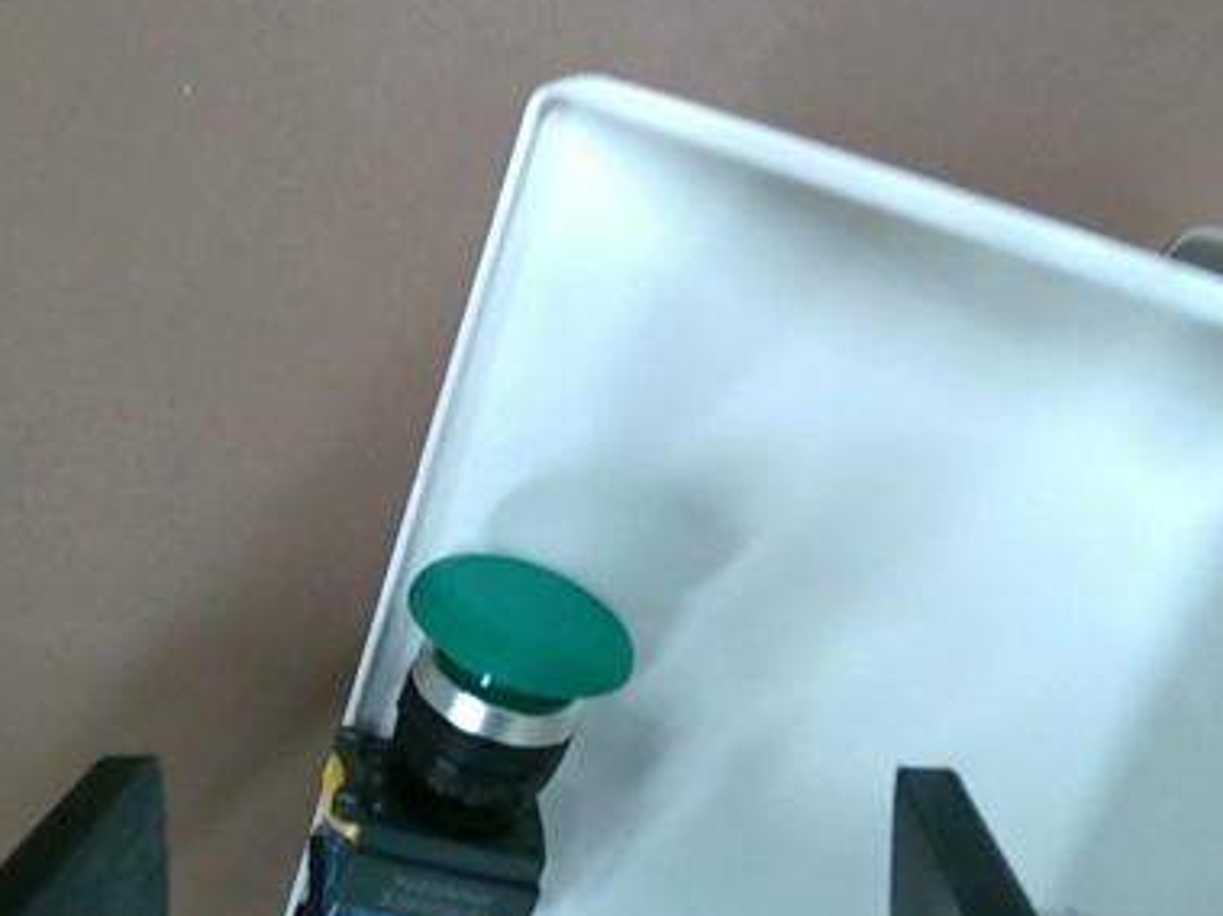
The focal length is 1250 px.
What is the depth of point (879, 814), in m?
0.234
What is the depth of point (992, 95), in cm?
28.3
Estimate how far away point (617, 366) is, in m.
0.215
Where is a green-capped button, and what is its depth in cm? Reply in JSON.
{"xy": [517, 627], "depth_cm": 20.4}
